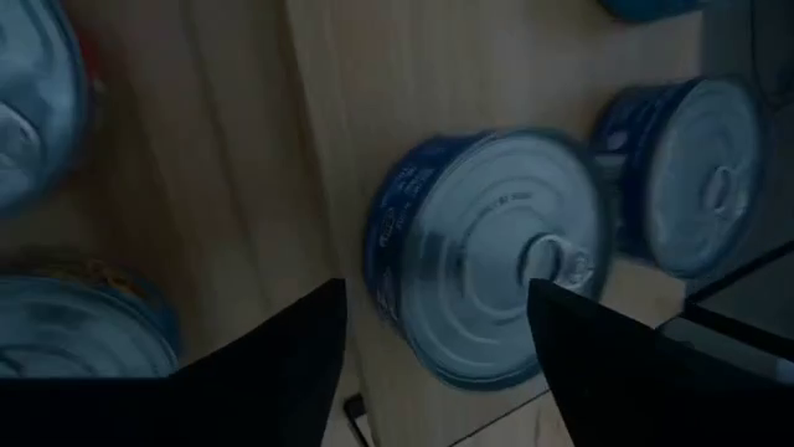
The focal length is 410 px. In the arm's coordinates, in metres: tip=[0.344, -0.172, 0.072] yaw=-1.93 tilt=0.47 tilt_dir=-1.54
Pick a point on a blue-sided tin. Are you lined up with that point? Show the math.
Blue-sided tin: at (489, 253)
Going straight down, the gripper lands at: (427, 287)
Gap right in the image: about 0.022 m
Gap up in the image: about 0.007 m
Image right, in the arm's axes = (cos(yaw), sin(yaw)) = (cos(-1.93), sin(-1.93)) = (-0.352, -0.936)
Image up, in the arm's axes = (-sin(yaw), cos(yaw)) = (0.936, -0.352)
Move = gap right * image right + gap up * image up = 0.022 * (-0.352, -0.936) + 0.007 * (0.936, -0.352) = (-0.001, -0.023) m
Goal = tip + move = (0.344, -0.172) + (-0.001, -0.023) = (0.343, -0.195) m
Length of the move = sqrt((-0.001)^2 + (-0.023)^2) = 0.023 m
Lined up (within 0.02 m)? 0.023 >= 0.02, so no
